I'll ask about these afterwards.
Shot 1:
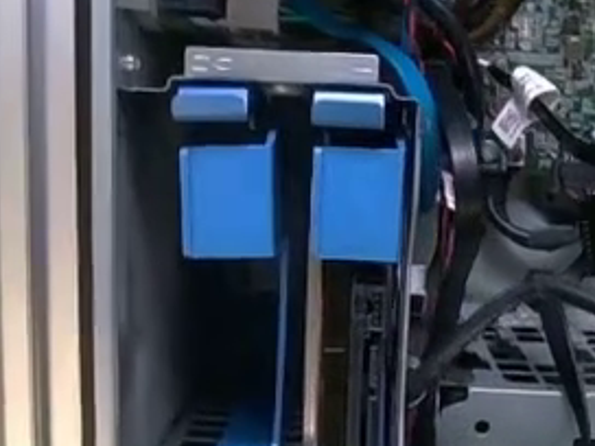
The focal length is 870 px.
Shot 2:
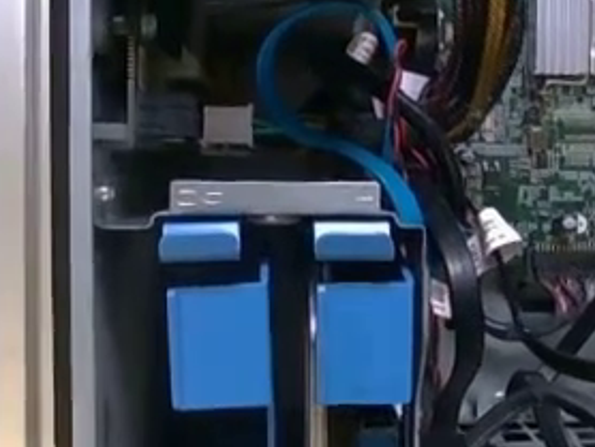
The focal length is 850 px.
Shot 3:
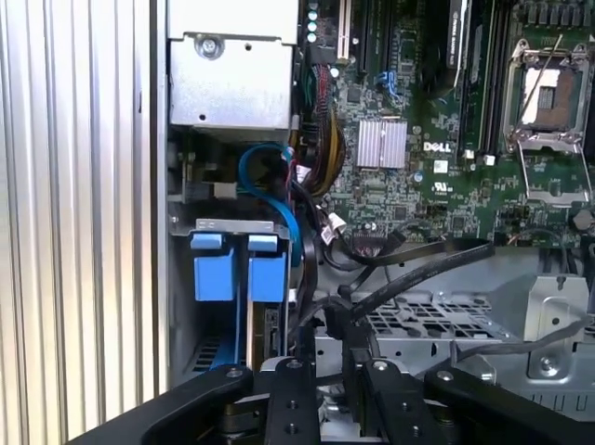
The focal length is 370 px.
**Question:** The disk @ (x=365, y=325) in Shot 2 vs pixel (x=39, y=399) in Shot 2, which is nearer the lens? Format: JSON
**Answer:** {"answer": "disk @ (x=365, y=325) in Shot 2"}

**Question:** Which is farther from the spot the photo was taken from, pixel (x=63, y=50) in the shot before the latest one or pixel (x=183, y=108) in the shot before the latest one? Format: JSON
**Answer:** {"answer": "pixel (x=183, y=108) in the shot before the latest one"}

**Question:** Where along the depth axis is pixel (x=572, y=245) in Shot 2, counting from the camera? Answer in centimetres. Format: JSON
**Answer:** {"answer_cm": 31.3}

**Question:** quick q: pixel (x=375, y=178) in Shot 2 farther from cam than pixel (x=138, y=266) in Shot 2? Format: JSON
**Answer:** {"answer": true}

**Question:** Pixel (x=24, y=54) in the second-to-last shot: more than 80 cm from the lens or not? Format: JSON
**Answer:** {"answer": false}

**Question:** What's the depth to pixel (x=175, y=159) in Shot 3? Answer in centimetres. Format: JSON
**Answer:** {"answer_cm": 20.6}

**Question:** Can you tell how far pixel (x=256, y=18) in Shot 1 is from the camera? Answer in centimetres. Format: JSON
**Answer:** {"answer_cm": 25.0}

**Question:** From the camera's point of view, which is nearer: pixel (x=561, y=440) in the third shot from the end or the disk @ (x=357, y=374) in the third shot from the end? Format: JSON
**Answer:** {"answer": "disk @ (x=357, y=374) in the third shot from the end"}

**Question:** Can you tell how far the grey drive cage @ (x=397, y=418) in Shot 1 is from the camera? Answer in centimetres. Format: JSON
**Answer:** {"answer_cm": 21.5}

